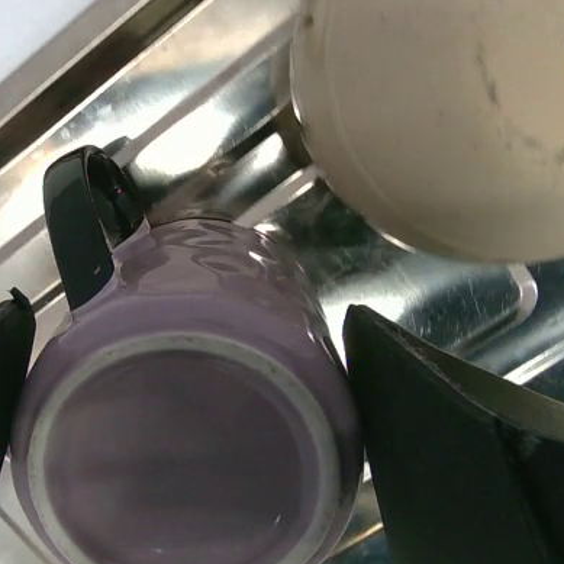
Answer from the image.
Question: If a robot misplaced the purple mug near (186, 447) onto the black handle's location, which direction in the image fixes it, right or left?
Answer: right

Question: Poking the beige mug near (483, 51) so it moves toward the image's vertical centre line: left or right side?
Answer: right

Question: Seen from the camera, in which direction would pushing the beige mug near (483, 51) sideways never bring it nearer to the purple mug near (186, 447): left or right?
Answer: right

